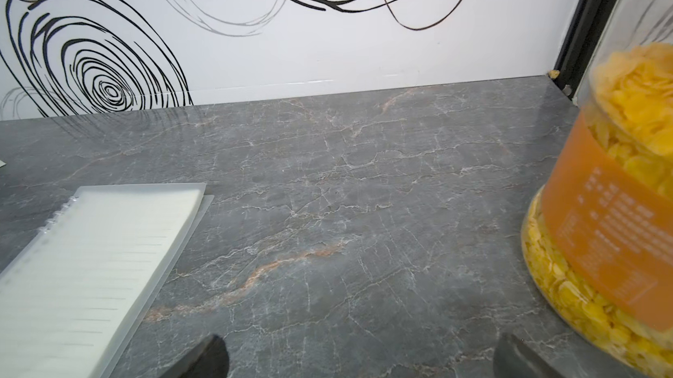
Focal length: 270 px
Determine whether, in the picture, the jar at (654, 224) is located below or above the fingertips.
The jar at (654, 224) appears above the fingertips in the picture.
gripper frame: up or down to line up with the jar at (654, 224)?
The gripper should go up.
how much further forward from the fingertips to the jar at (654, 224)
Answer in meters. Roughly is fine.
0.03 m forward.
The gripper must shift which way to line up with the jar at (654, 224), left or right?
That's right.
